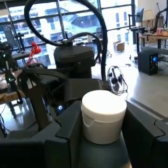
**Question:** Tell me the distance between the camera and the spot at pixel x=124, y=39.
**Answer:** ~5.39m

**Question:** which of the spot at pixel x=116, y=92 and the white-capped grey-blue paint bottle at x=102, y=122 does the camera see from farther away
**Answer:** the spot at pixel x=116, y=92

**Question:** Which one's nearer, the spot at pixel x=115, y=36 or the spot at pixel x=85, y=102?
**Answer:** the spot at pixel x=85, y=102

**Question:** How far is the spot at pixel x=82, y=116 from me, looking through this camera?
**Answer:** ~0.09m

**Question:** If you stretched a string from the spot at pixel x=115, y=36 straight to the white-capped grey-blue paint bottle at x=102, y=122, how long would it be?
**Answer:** ~5.67m

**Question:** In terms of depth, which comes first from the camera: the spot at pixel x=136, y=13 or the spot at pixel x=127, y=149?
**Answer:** the spot at pixel x=127, y=149

